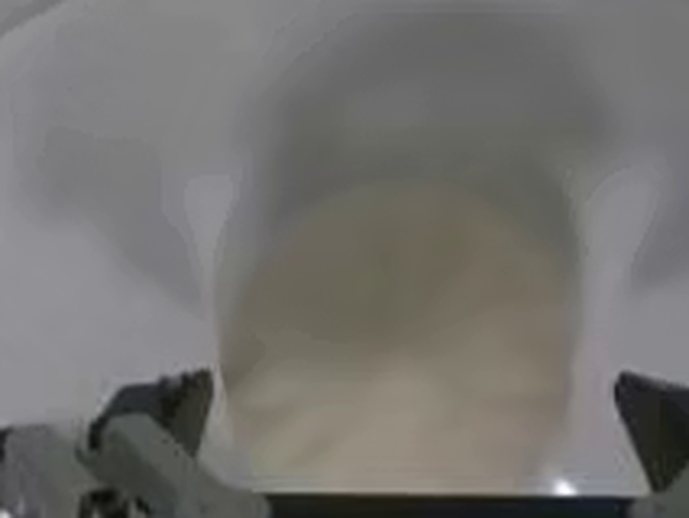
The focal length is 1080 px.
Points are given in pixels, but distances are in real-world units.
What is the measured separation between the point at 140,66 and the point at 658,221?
0.426 ft

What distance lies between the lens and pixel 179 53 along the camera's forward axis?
24.8 centimetres

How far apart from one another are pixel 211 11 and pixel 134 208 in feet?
0.17

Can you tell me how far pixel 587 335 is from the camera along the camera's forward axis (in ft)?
0.86

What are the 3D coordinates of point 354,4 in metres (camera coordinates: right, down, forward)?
(0.002, -0.060, 0.248)

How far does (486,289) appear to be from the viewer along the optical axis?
0.26 metres

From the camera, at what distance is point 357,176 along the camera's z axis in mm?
260

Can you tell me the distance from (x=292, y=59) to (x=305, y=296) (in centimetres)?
5.6

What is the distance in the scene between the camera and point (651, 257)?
26.2 centimetres

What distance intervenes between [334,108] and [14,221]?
0.08 m

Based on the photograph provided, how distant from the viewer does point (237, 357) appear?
260 mm

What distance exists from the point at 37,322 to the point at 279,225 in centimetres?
6.1

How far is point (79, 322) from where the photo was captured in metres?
0.26

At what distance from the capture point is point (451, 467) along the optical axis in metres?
0.27

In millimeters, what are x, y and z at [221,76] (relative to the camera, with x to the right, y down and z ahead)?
(-29, -43, 251)

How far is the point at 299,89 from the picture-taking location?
25.4cm

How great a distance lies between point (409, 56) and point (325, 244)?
0.05 metres

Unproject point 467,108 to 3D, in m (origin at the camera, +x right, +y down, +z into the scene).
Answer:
(0.030, -0.036, 0.256)
